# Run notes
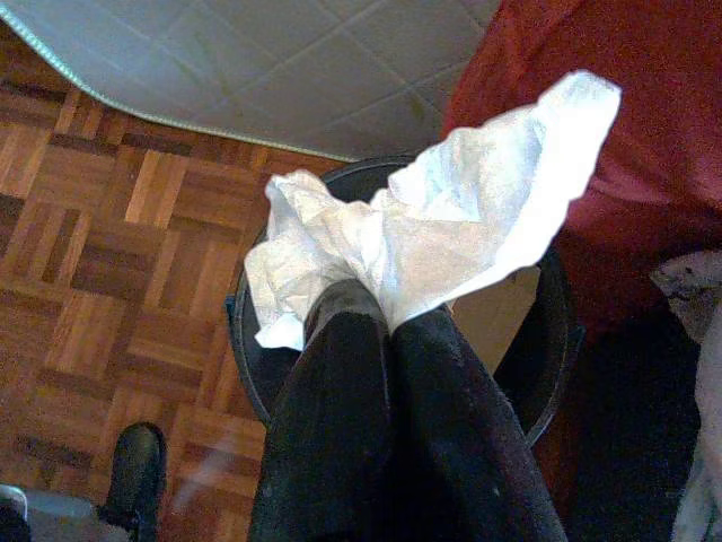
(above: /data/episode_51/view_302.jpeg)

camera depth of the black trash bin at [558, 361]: 15.1 inches
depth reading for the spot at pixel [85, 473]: 24.9 inches
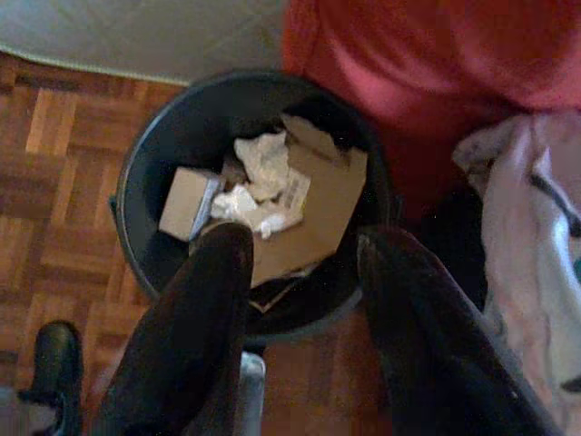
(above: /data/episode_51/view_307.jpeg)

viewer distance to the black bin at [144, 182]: 15.9 inches
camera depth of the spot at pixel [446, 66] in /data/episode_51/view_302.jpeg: 17.6 inches
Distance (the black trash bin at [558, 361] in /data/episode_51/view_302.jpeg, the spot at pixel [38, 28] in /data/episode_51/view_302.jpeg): 27.2 inches
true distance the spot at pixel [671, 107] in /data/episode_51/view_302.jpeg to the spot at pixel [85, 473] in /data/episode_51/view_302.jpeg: 30.2 inches
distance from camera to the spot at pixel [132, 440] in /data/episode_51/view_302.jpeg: 24.4 inches
